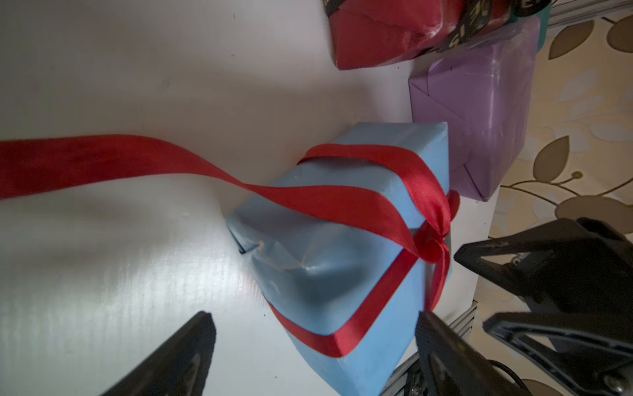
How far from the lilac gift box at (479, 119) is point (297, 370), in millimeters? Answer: 275 mm
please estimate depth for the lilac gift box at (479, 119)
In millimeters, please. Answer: 202 mm
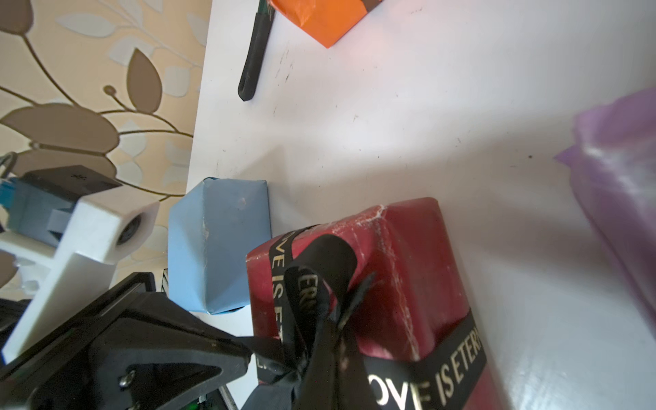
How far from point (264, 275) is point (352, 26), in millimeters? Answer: 218 mm
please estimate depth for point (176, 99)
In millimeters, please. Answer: 542 mm
